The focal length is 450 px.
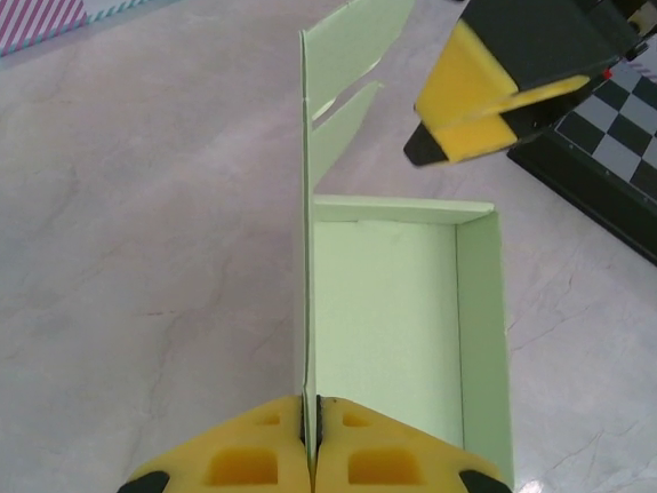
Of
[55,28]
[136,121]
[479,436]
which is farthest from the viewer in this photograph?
[55,28]

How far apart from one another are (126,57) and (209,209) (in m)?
0.177

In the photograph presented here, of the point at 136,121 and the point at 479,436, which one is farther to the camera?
the point at 136,121

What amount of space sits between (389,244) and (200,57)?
29.4 cm

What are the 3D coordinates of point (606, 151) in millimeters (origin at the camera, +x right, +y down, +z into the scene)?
(259, -88, 428)

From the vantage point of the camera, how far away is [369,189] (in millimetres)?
398

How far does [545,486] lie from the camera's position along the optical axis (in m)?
0.316

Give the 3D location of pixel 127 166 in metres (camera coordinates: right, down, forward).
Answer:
(-0.162, -0.064, 0.355)

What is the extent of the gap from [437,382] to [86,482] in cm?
21.3

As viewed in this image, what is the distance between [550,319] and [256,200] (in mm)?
263

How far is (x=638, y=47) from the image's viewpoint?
193 millimetres

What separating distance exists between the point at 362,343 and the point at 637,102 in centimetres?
43.0

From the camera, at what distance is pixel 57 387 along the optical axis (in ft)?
0.899

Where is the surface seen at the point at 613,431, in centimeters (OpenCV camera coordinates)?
(21.7, 14.1, 34.6)

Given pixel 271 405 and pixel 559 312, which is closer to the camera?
pixel 271 405

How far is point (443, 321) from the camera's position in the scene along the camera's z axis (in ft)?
0.816

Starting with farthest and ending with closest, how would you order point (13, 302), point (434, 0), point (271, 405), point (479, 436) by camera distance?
point (434, 0)
point (13, 302)
point (479, 436)
point (271, 405)

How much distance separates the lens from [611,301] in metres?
0.402

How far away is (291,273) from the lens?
1.134 feet

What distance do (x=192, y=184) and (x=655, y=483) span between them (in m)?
0.417

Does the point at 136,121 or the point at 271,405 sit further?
the point at 136,121

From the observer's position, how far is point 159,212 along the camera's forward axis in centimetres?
34.3

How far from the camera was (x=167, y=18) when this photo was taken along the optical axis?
17.17 inches
